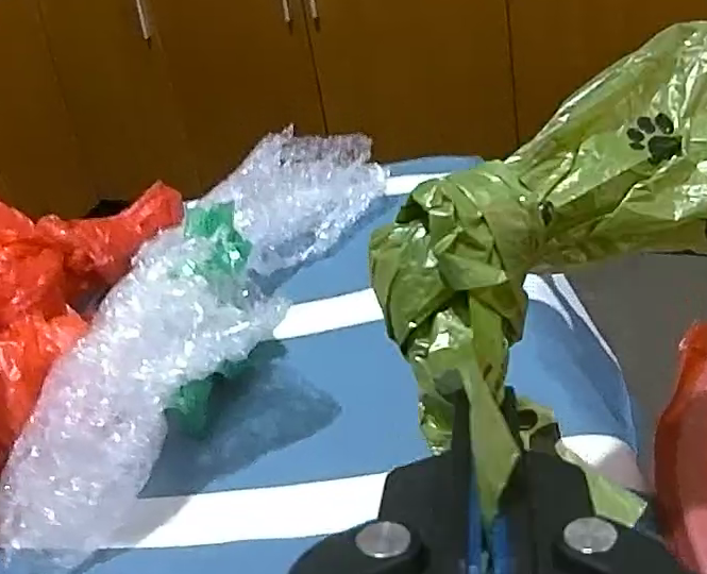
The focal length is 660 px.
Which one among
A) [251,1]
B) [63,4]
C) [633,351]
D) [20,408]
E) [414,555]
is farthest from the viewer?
[63,4]

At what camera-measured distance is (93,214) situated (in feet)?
5.636

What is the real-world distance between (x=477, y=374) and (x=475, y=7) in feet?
3.343

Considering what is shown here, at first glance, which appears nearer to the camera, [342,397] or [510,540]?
[510,540]

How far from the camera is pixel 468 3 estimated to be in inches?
39.58

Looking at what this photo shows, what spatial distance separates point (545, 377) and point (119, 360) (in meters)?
0.192

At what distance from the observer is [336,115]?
4.088 feet

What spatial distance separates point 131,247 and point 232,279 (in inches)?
6.01

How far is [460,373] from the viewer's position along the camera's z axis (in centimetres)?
12.1

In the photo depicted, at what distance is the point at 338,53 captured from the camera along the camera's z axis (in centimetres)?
116.2

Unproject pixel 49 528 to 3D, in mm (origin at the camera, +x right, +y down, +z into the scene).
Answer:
(-137, 104, 250)

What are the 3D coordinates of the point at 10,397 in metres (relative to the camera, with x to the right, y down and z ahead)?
(-0.173, 0.055, 0.291)

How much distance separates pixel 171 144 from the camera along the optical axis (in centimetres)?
147.6

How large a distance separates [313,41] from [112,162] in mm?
720

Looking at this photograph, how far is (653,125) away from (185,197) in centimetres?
151.4

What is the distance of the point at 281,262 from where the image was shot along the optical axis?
0.417 m

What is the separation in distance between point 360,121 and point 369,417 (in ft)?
3.279

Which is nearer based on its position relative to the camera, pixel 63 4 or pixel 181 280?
pixel 181 280

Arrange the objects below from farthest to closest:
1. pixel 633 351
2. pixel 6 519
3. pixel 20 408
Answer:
pixel 633 351 > pixel 20 408 > pixel 6 519

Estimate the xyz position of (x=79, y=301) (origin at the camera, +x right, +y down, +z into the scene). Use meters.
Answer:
(-0.187, 0.011, 0.415)

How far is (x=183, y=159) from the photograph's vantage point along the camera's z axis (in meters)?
1.491

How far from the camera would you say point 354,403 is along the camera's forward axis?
1.027ft
